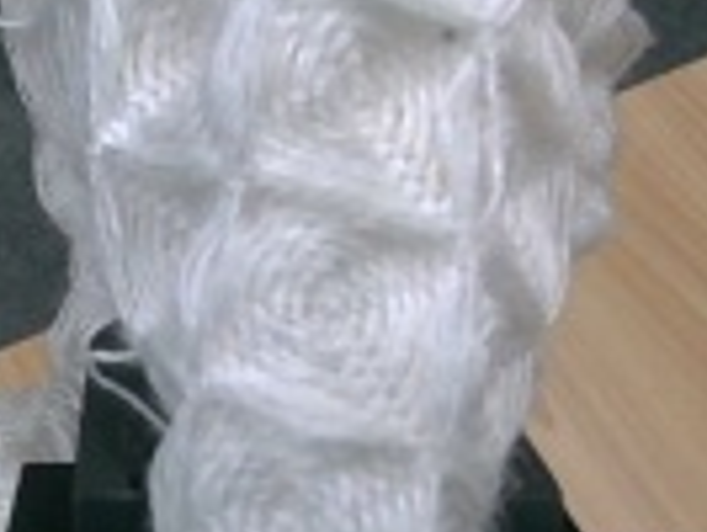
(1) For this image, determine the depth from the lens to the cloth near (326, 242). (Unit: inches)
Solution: 2.8
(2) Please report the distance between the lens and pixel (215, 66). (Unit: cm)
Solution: 7.2
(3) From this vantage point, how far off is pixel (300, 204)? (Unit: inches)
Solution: 2.8
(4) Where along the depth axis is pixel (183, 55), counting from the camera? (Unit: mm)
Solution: 74
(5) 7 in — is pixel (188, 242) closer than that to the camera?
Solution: yes
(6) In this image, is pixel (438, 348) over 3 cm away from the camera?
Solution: yes
